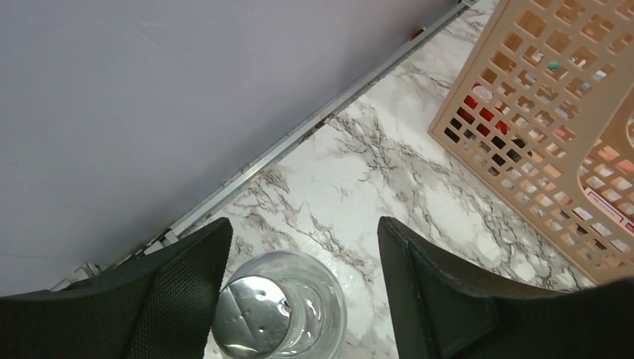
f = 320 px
Q: Figure out the depth difference between the surface at (356, 159) and the closer surface at (172, 106)
[inches] A rough figure will do. Just the number.
A: 5
Q: Give an estimate of the distance between the surface at (37, 245) and the surface at (483, 123). [inches] A rough figure will do. Just the number.
A: 18
Q: I'd like the distance from the camera to the surface at (352, 331). [inches] A rough figure will do. Just the number.
A: 13
Q: closer to camera: the surface at (44, 91) or the surface at (37, 245)?
A: surface at (44, 91)
Q: What distance is the surface at (306, 134) from the camera at in inches? A rough figure will do. Just the number.
A: 17
Q: Kindly provide the distance between the surface at (44, 91) and the surface at (172, 106). [inches] A rough figure will do. Just the number.
A: 4
